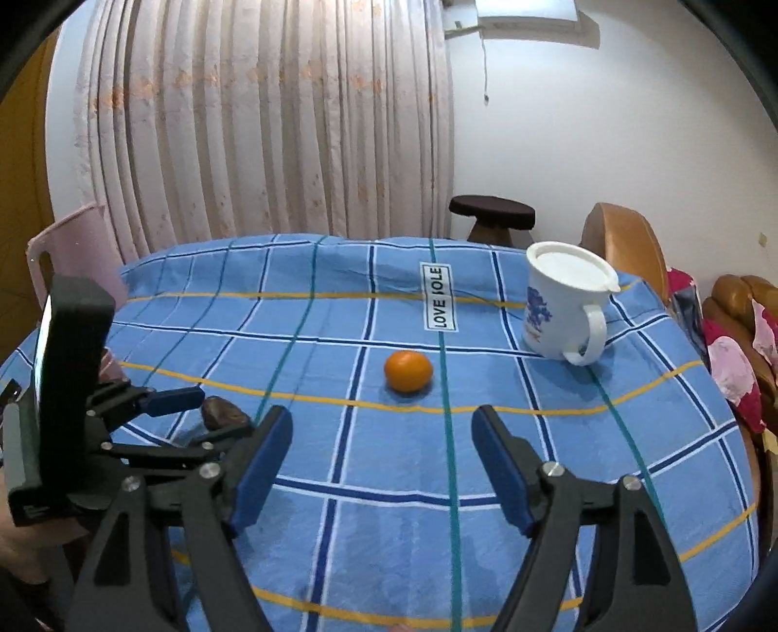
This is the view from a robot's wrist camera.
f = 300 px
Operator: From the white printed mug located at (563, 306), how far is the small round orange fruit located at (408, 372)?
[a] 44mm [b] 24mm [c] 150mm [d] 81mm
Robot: c
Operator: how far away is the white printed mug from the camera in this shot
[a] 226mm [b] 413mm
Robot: a
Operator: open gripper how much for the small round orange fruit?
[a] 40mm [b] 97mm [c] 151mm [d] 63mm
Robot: a
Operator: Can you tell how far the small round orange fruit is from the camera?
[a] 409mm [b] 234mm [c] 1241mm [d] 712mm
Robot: b
